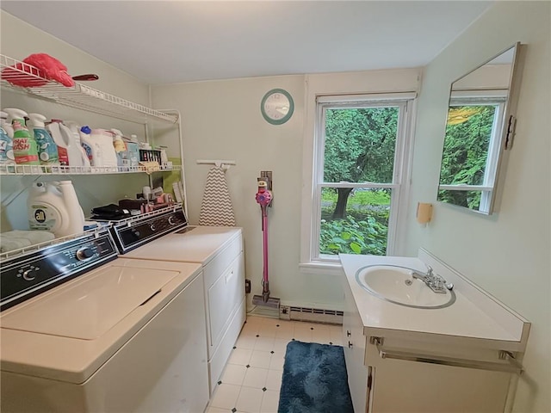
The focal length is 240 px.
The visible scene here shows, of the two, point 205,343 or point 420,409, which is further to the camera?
point 205,343

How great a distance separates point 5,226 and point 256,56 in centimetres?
168

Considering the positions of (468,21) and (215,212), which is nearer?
(468,21)

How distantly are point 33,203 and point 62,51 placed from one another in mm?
960

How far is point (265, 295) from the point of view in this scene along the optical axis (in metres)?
2.21

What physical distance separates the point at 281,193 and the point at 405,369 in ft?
4.72

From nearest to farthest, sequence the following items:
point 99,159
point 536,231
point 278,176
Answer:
point 536,231
point 99,159
point 278,176

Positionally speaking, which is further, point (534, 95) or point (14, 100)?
point (14, 100)

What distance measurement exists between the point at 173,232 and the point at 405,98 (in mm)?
2063

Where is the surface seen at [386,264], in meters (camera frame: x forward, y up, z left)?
(1.59, -0.38, -0.72)

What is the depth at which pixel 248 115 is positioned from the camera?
6.76ft

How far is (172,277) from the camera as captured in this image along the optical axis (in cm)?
116

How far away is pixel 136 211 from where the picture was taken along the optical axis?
167cm

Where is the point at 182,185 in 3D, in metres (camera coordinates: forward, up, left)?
(2.20, 0.19, 0.84)

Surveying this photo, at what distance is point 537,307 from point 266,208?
1.65 m

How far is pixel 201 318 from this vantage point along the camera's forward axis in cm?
132

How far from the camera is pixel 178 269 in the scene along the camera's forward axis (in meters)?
1.24

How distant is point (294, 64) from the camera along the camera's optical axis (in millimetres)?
1752

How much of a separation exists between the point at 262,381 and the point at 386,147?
1.99 m

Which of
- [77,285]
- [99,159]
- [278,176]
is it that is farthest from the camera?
[278,176]

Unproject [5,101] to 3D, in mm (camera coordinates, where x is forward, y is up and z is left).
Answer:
(1175, 508, 1299)

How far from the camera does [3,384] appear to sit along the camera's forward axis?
674 mm

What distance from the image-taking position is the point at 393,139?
6.59 feet
